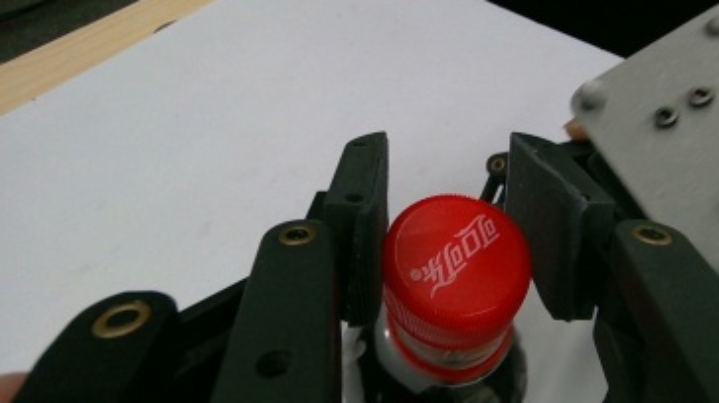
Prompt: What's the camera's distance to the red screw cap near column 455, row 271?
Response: 85 mm from the camera.

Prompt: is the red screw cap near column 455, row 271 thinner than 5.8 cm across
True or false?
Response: true

